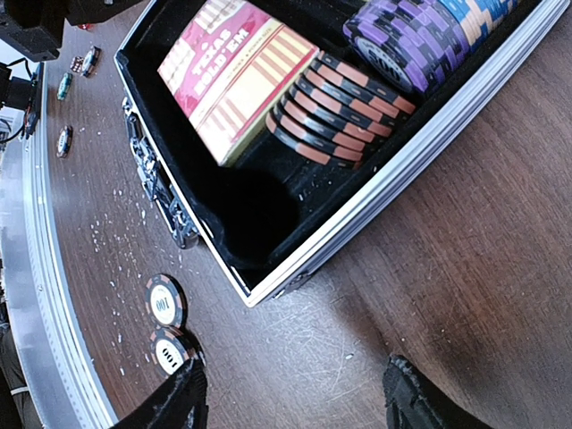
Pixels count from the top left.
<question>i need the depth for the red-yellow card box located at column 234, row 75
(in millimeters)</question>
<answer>I'd say 127 millimeters.</answer>
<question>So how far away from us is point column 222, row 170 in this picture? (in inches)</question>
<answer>The camera is 5.1 inches from point column 222, row 170.</answer>
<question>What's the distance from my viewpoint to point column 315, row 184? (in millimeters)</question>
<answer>It's about 127 millimeters away.</answer>
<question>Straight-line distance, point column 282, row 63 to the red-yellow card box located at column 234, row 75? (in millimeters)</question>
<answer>25 millimeters</answer>
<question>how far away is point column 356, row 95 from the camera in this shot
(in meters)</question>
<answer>Roughly 0.082 meters.</answer>
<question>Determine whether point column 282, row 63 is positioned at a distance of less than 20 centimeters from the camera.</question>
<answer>Yes.</answer>
